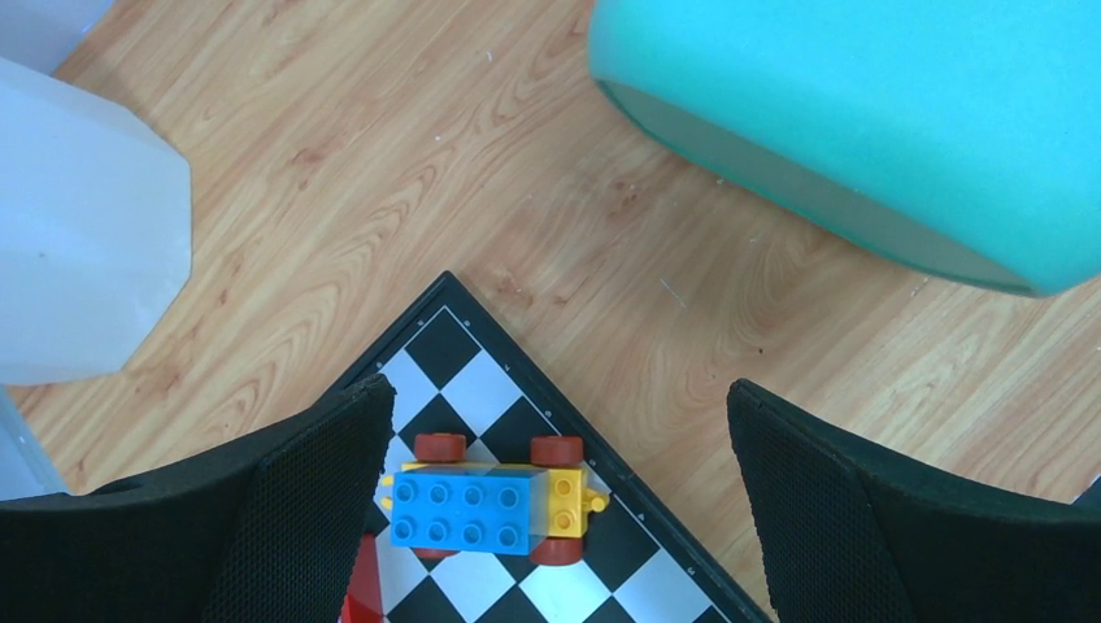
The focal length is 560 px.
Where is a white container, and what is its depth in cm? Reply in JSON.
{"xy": [94, 175], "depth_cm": 34.1}
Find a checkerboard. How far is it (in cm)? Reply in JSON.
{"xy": [475, 392], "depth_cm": 31.8}
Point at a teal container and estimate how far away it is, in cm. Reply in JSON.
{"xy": [900, 116], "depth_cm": 15.3}
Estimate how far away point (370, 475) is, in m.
0.133
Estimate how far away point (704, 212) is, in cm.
32.6
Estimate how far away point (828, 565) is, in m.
0.094
